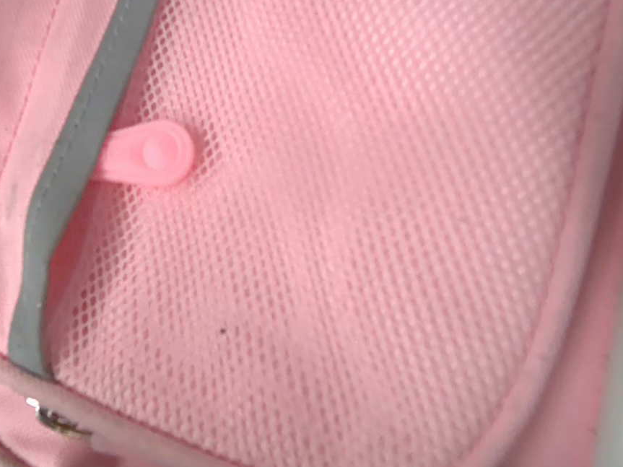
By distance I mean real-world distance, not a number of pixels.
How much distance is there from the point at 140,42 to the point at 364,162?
0.164 feet

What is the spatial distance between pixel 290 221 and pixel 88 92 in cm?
4.9

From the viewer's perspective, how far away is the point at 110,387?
8.7 centimetres

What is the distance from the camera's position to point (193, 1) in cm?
9.5

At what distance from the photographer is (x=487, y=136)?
88 mm

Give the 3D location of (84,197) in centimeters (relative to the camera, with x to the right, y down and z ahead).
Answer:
(-4.6, -0.7, 9.1)

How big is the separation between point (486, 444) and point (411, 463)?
0.011 metres

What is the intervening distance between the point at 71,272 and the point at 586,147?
91mm

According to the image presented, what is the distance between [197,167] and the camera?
92 mm

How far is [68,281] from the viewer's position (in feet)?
0.293

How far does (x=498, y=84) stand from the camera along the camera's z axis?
0.088m

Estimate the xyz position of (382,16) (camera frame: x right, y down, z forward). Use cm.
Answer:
(1.2, -3.7, 9.1)

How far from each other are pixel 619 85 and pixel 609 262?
0.026m

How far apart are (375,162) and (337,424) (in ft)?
0.138

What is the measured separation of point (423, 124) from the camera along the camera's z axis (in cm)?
8.9

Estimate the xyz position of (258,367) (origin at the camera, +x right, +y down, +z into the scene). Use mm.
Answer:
(-10, 22, 88)

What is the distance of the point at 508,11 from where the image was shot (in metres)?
0.089

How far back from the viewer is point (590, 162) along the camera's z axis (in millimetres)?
87
